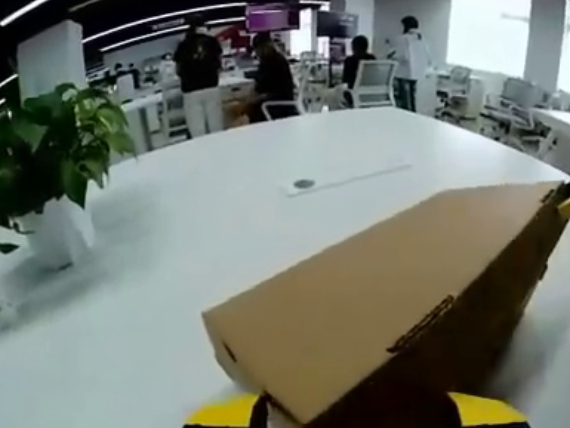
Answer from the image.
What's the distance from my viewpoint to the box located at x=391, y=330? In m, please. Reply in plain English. The camera is separated from the box located at x=391, y=330 by 0.109 m.
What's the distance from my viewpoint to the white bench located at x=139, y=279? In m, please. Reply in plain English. The camera is separated from the white bench located at x=139, y=279 by 0.408 m.
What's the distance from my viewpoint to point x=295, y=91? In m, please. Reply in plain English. The camera is separated from point x=295, y=91 by 2.727 m.
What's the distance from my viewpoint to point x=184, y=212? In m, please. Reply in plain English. The camera is separated from point x=184, y=212 by 0.560 m.
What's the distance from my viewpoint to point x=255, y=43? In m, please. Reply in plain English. The camera is separated from point x=255, y=43 by 2.589 m.
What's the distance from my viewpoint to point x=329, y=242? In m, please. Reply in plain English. The camera is separated from point x=329, y=242 by 0.425 m.
